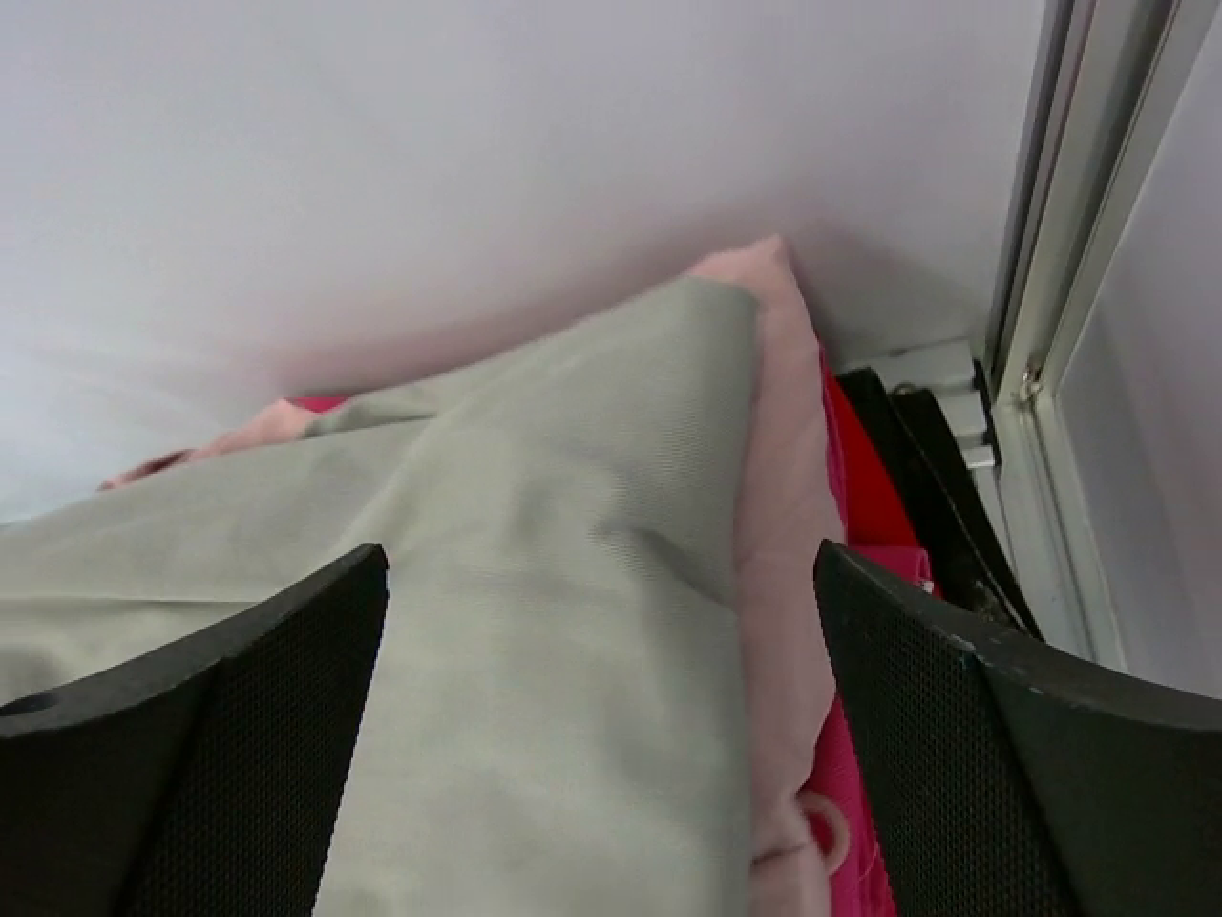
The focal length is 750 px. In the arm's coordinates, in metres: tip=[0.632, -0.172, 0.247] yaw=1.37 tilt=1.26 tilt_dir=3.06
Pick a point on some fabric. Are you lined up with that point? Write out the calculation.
Fabric: pixel (548, 763)
Where the gripper would land if lowered vertically: (674, 611)
Error right in the image ≈ -0.040 m
Error up in the image ≈ -0.038 m
Image right, in the arm's axes = (cos(yaw), sin(yaw)) = (cos(1.37), sin(1.37)) = (0.199, 0.980)
Image up, in the arm's axes = (-sin(yaw), cos(yaw)) = (-0.980, 0.199)
Move = error right × image right + error up × image up = -0.040 × (0.199, 0.980) + (-0.038) × (-0.980, 0.199) = (0.029, -0.047) m
Goal = tip + move = (0.632, -0.172) + (0.029, -0.047) = (0.661, -0.219) m
Length of the move = √(0.029² + (-0.047)²) = 0.055 m
Lined up (within 0.02 m)? 0.055 ≥ 0.02, so no
